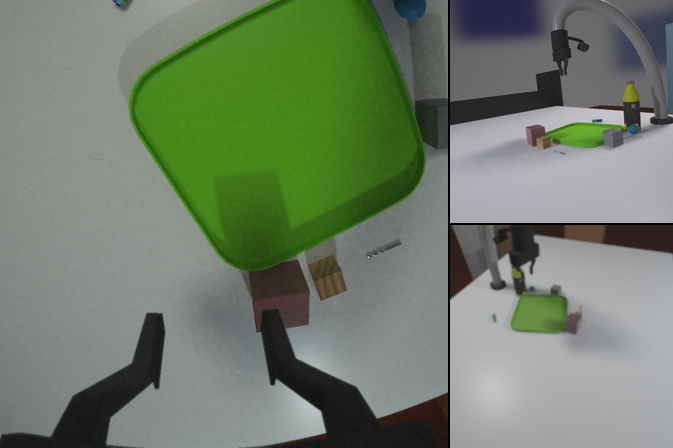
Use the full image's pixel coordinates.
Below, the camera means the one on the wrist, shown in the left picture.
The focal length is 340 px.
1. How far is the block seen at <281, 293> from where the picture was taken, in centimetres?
The depth of the block seen at <281, 293> is 35.7 cm.
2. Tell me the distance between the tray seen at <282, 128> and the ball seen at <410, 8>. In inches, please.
The direct distance between the tray seen at <282, 128> and the ball seen at <410, 8> works out to 7.4 in.
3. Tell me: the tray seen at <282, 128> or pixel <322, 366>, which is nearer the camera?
For the tray seen at <282, 128> versus pixel <322, 366>, closer to the camera is the tray seen at <282, 128>.
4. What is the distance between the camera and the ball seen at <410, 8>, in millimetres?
The ball seen at <410, 8> sits 248 mm from the camera.
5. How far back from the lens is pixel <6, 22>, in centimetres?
Along the camera's viewing axis, pixel <6, 22> is 26.4 cm out.
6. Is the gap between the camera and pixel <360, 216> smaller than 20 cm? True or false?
false
